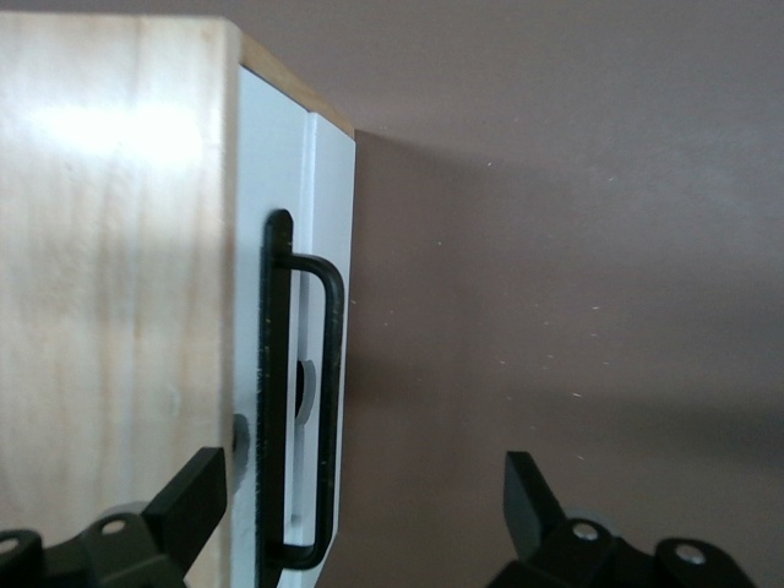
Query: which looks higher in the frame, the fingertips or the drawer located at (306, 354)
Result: the drawer located at (306, 354)
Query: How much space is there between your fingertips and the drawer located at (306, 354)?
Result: 9.7 cm
